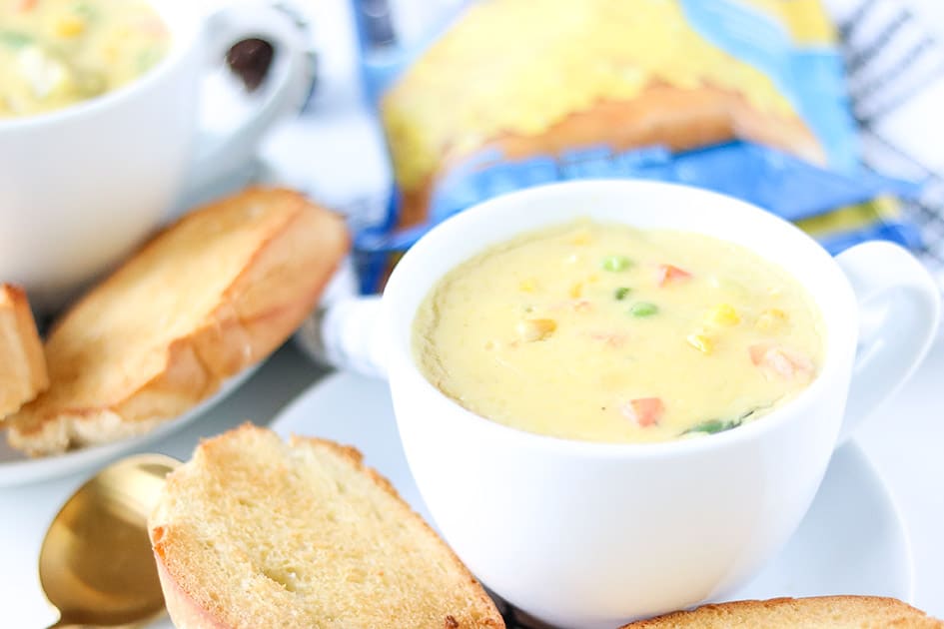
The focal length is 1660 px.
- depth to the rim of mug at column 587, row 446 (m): 0.362
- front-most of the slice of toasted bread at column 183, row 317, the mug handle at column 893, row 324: mug handle
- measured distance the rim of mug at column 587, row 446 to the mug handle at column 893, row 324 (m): 0.110
